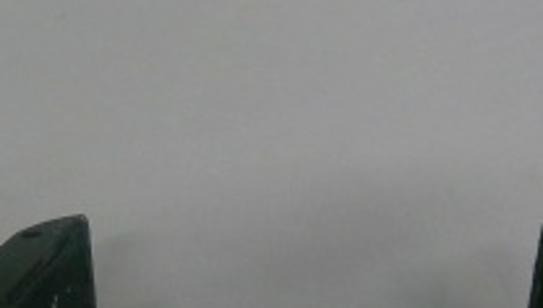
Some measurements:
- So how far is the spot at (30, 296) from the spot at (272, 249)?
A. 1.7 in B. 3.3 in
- B.
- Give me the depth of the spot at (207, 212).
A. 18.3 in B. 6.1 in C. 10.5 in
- B.
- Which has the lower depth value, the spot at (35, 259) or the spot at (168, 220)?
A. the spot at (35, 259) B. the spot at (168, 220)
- A.
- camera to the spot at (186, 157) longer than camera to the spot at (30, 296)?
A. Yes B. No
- A.
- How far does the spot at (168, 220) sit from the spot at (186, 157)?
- 0.8 in
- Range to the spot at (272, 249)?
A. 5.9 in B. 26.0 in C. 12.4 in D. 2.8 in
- A.
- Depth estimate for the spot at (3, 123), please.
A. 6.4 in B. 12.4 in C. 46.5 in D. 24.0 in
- A.
